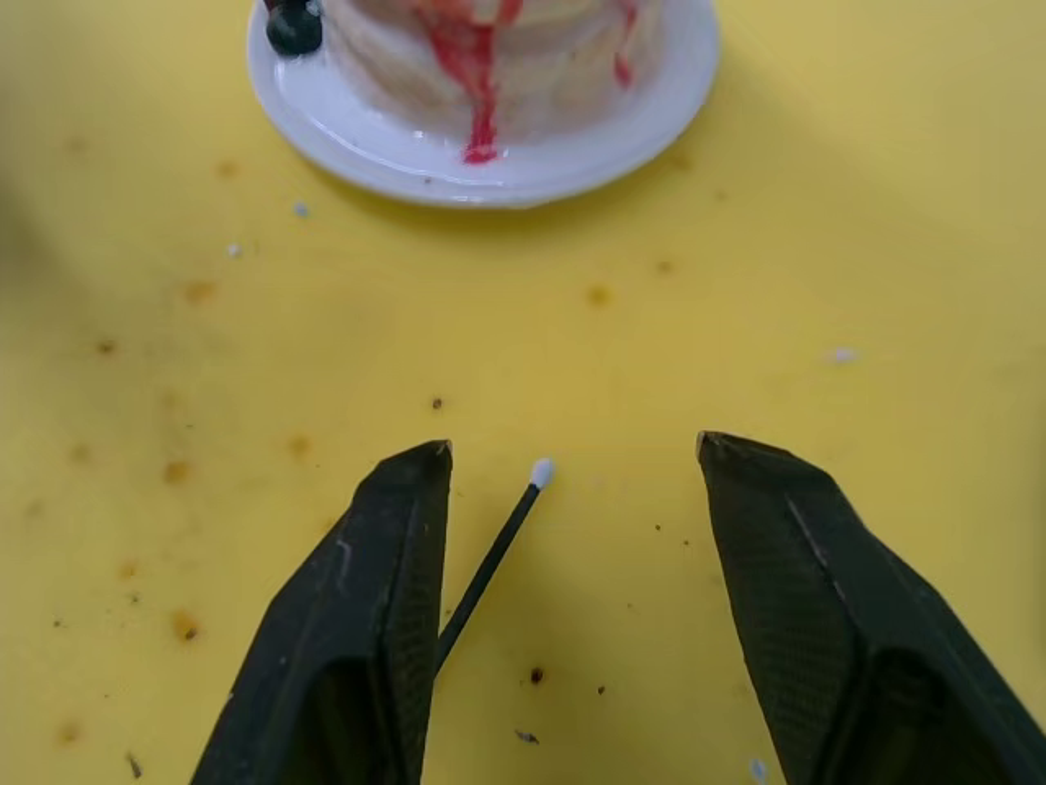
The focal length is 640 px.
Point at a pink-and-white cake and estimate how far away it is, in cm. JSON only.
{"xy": [484, 72], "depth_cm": 13.3}
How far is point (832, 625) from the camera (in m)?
0.063
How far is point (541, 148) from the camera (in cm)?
14.8
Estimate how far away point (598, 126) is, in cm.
15.0
